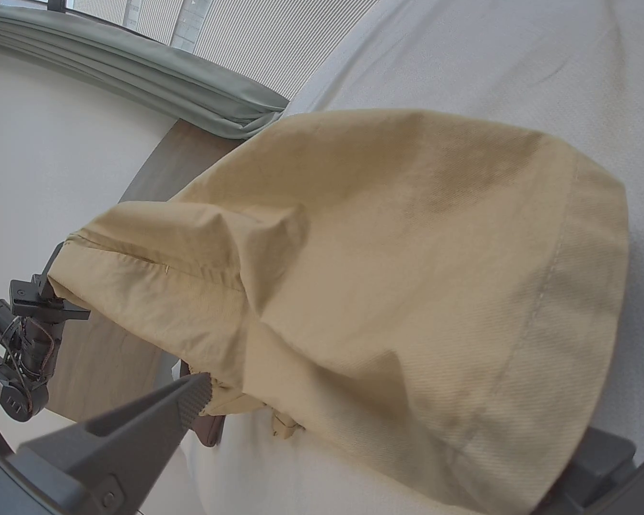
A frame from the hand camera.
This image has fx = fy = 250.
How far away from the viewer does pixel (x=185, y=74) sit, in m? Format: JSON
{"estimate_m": 0.913}

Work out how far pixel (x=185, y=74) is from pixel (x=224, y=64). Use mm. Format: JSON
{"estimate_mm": 212}

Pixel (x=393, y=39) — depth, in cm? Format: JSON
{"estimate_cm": 32.5}

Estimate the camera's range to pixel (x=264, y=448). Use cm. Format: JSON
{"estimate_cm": 21.7}

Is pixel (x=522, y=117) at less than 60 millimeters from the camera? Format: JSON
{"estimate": false}

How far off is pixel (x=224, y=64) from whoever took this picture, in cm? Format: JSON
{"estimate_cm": 101.4}

